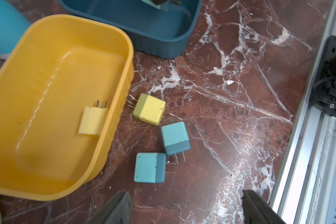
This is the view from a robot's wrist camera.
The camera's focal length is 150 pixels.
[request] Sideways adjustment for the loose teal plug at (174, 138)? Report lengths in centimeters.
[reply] left by 1.7 centimeters
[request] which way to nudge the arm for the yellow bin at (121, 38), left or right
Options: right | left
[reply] left
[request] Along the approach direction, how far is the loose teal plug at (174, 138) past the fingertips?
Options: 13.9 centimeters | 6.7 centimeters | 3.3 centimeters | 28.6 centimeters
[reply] 13.9 centimeters
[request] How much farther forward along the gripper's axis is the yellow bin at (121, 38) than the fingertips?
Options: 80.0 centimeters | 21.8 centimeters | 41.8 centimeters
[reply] 21.8 centimeters
